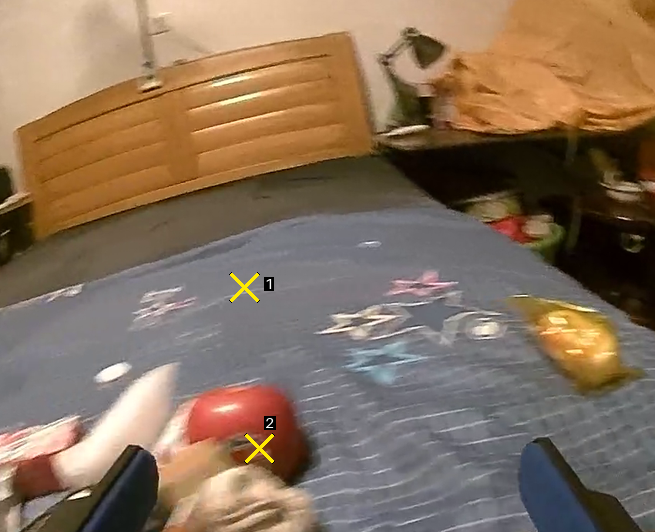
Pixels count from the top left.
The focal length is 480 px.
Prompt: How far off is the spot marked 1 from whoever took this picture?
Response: Around 27.0 inches.

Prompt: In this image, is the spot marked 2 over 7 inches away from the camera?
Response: Yes.

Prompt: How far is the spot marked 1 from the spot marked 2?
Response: approx 16.7 inches

